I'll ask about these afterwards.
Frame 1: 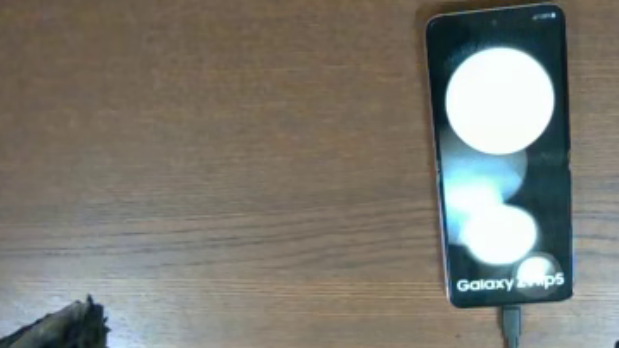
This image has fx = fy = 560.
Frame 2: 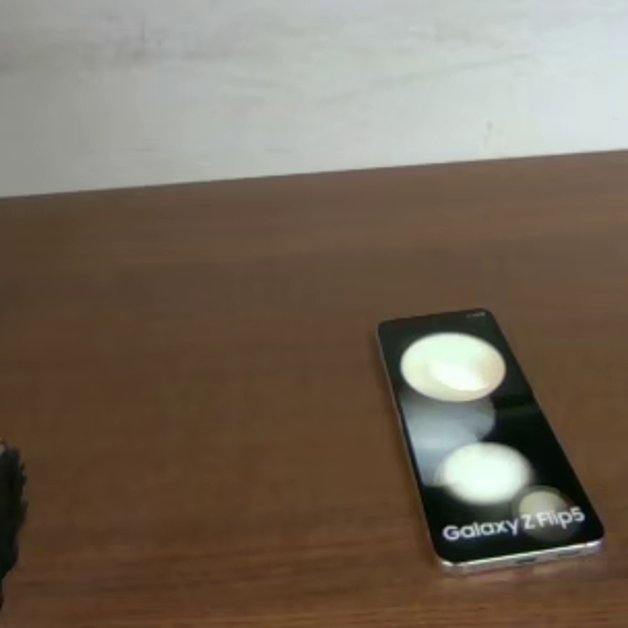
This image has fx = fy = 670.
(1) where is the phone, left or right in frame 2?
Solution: Right
